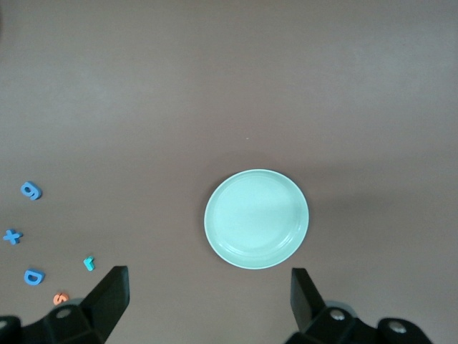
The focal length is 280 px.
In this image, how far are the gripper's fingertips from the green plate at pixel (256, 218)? 0.385 m
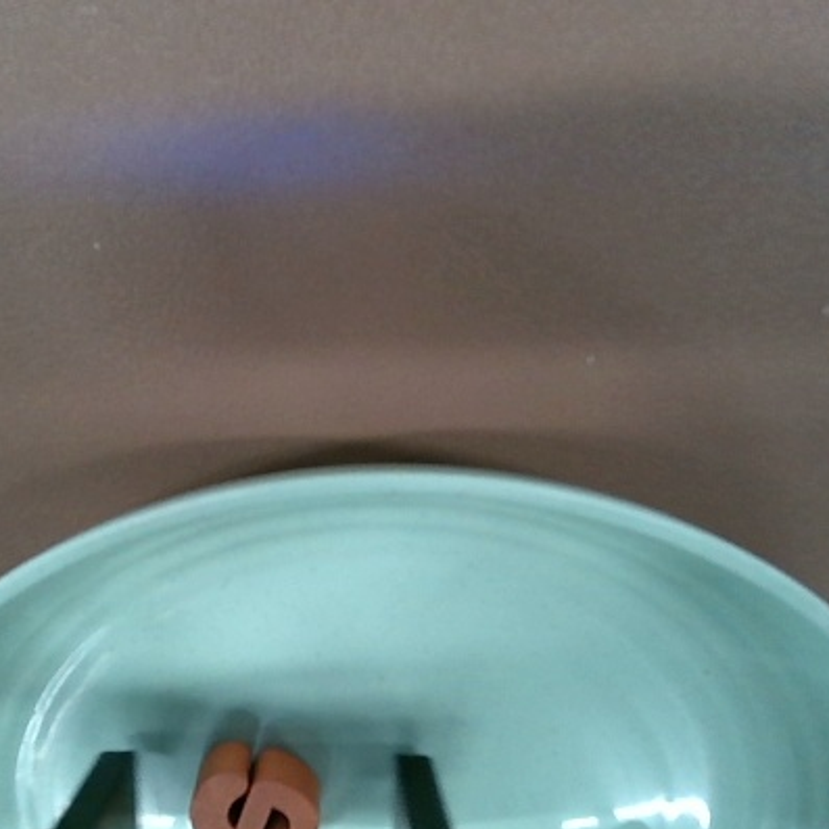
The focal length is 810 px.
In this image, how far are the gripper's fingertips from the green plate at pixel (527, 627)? 0.064 m
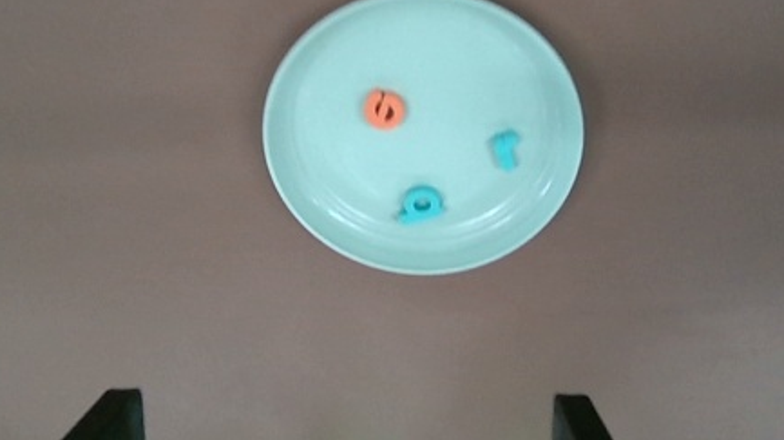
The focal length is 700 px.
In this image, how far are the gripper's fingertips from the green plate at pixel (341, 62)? 0.296 m
